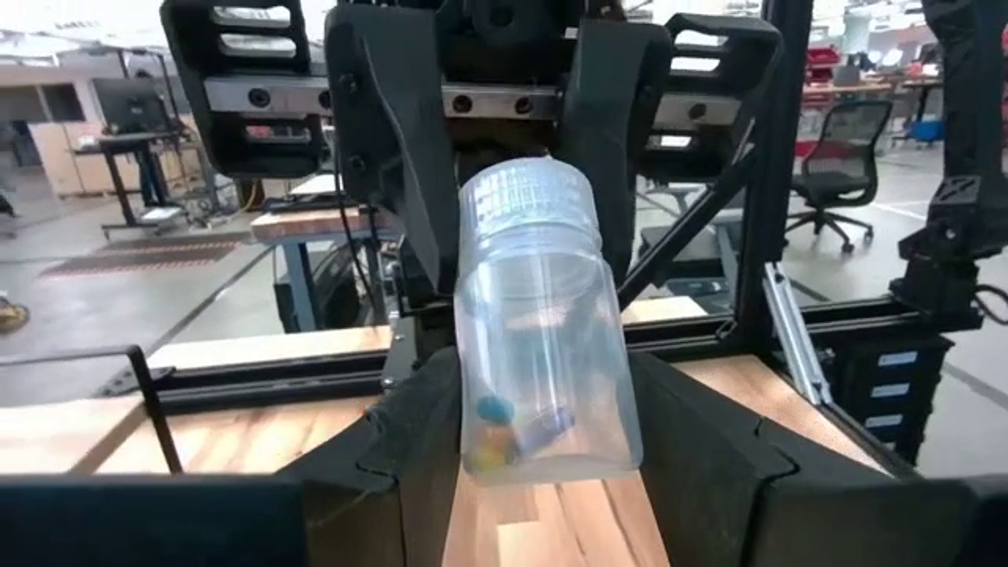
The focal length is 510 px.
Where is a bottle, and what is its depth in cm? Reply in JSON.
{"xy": [552, 427], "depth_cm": 9.2}
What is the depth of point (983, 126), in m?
0.512
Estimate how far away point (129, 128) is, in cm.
475.4
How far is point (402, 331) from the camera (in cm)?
65.1
